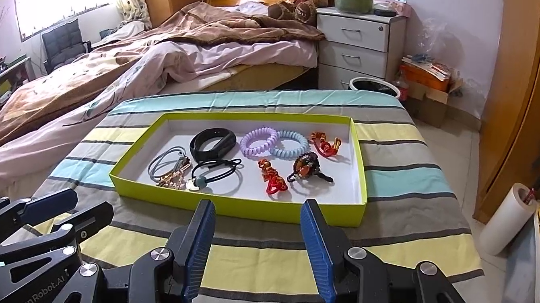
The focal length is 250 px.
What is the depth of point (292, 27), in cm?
122.6
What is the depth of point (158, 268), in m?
0.070
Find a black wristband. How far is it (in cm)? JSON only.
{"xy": [227, 138], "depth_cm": 31.7}
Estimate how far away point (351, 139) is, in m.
0.295
